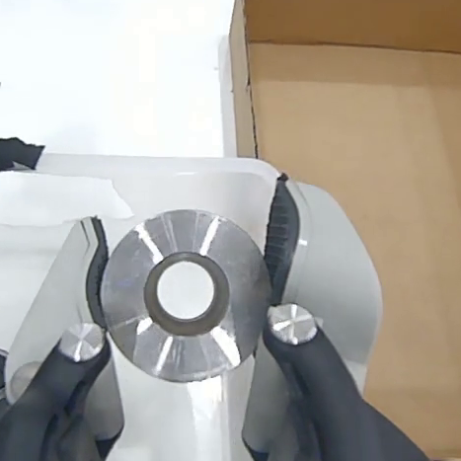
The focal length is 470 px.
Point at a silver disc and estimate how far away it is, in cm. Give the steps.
Position in the image: (200, 325)
Edge pixels: (166, 212), (206, 378)
Size in the image = √((206 − 166)² + (378 − 212)²) = 171 px
Physical size ≈ 4.1 cm
Depth = focal length × physical size / size in the image = 470 × 4.1 / 171 = 11.3 cm
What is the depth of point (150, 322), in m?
0.110
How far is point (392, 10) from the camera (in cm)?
36.0
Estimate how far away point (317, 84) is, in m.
0.372
